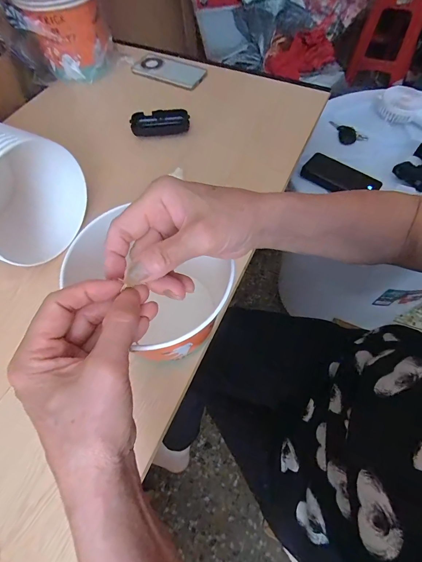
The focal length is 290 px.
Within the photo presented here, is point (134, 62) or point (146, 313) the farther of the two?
point (134, 62)

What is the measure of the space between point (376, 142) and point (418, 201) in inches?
19.75

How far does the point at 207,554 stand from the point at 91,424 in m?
0.968

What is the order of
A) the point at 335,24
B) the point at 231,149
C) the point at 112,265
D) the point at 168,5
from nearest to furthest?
the point at 112,265, the point at 231,149, the point at 168,5, the point at 335,24

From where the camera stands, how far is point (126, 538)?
170mm

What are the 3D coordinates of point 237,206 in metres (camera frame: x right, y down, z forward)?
(0.019, -0.056, 0.217)

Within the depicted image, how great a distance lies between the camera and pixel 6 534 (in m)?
0.295

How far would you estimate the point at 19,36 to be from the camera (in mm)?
573

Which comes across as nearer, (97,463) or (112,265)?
(97,463)

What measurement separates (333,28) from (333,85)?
1.155ft

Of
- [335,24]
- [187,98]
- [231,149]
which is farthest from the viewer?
[335,24]

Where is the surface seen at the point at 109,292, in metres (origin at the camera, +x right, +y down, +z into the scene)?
(-0.074, 0.008, 0.212)

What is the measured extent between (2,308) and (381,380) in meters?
0.480

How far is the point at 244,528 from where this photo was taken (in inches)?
33.90

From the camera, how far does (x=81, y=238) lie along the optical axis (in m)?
0.286

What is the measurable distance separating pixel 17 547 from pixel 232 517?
30.59 inches

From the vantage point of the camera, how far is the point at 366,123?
74.2 centimetres

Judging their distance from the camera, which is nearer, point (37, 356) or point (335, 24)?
point (37, 356)

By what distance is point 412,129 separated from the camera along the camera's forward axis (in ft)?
2.350

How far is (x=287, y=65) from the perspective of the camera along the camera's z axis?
41.81 inches

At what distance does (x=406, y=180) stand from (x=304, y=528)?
0.683 meters

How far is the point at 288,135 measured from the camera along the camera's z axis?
2.376 feet

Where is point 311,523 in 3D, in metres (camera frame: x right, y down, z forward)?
(0.121, 0.292, 0.350)
